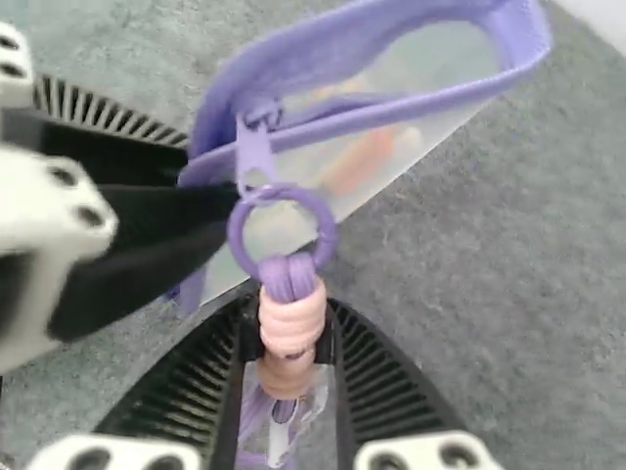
Prompt: how far the pink-and-purple charm at [286, 317] from the surface at [98, 409]
[A] 5.8 centimeters
[B] 47.1 centimeters
[C] 11.7 centimeters
[D] 23.5 centimeters
Response: D

Prompt: Find the depth of the pink-and-purple charm at [286, 317].
[A] 10.6 centimeters
[B] 7.3 centimeters
Response: A

Prompt: From this vantage point, how far off is the surface at [167, 71]?
[A] 34.0 centimeters
[B] 15.9 centimeters
[C] 72.6 centimeters
Response: A

Prompt: Report the depth value at the surface at [98, 409].
[A] 13.0 centimeters
[B] 6.1 centimeters
[C] 2.9 centimeters
[D] 27.8 centimeters
Response: D

Prompt: How far back from the lens is the surface at [464, 379]?
[A] 22.4 centimeters
[B] 45.0 centimeters
[C] 31.7 centimeters
[D] 63.9 centimeters
Response: C

